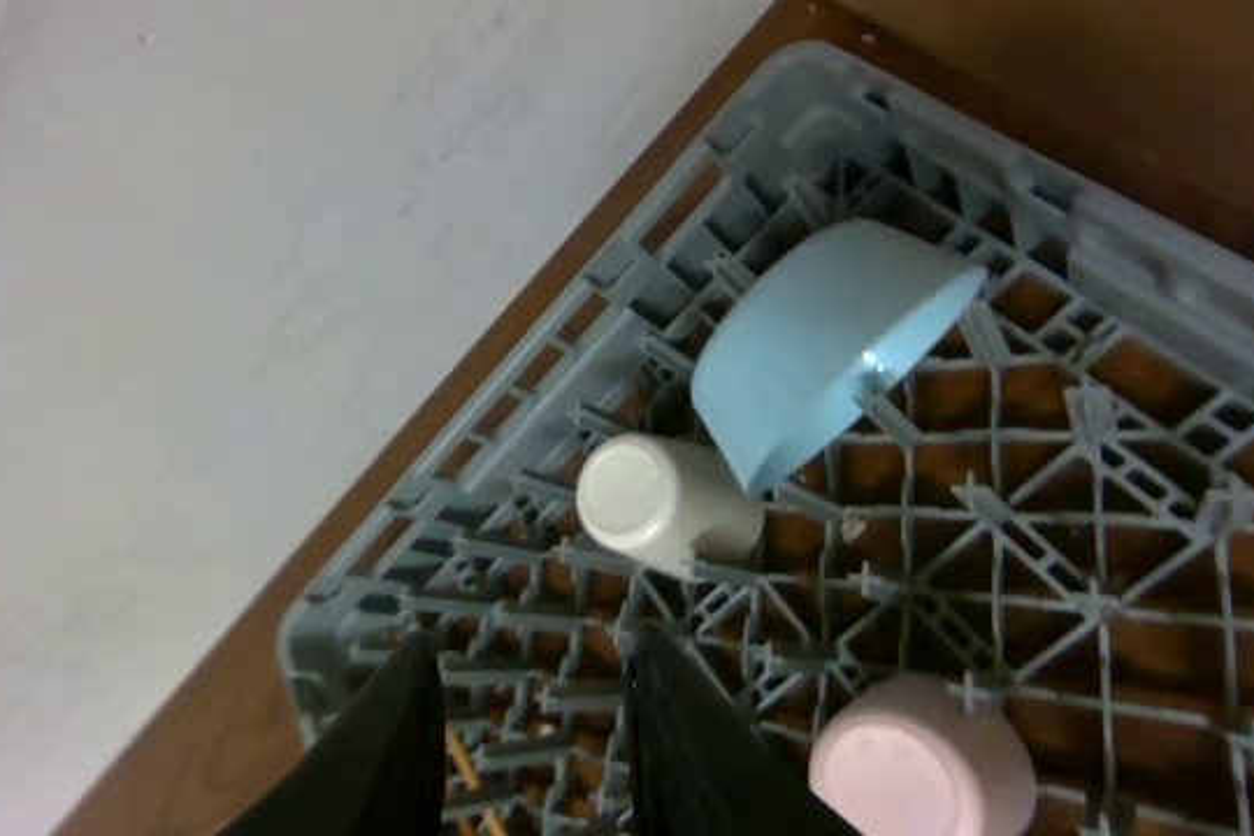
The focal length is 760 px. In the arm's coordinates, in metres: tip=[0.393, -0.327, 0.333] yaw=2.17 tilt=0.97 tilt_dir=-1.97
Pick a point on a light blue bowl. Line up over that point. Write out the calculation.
Light blue bowl: pixel (844, 314)
Going straight down, the gripper lands at: (957, 685)
Gap right in the picture ≈ 0.006 m, after correcting for the viewing angle (in raw pixels, the point is left of the landing spot)
Gap up in the picture ≈ 0.118 m
Picture right, in the arm's axes = (cos(yaw), sin(yaw)) = (cos(2.17), sin(2.17)) = (-0.564, 0.826)
Picture up, in the arm's axes = (-sin(yaw), cos(yaw)) = (-0.826, -0.564)
Move = gap right · picture right + gap up · picture up = 0.006 · (-0.564, 0.826) + 0.118 · (-0.826, -0.564) = (-0.101, -0.062) m
Target = tip + move = (0.393, -0.327) + (-0.101, -0.062) = (0.292, -0.389) m
Length of the move = √((-0.101)² + (-0.062)²) = 0.119 m
Lined up before the move (within 0.02 m)? 0.119 ≥ 0.02, so no
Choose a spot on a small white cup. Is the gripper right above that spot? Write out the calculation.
Small white cup: pixel (669, 512)
Going straight down, the gripper lands at: (957, 685)
Gap right in the picture ≈ -0.096 m
Gap up in the picture ≈ 0.075 m
Picture right, in the arm's axes = (cos(yaw), sin(yaw)) = (cos(2.17), sin(2.17)) = (-0.564, 0.826)
Picture up, in the arm's axes = (-sin(yaw), cos(yaw)) = (-0.826, -0.564)
Move = gap right · picture right + gap up · picture up = -0.096 · (-0.564, 0.826) + 0.075 · (-0.826, -0.564) = (-0.008, -0.122) m
Target = tip + move = (0.393, -0.327) + (-0.008, -0.122) = (0.385, -0.449) m
Length of the move = √((-0.008)² + (-0.122)²) = 0.122 m
Lined up (within 0.02 m)? 0.122 ≥ 0.02, so no
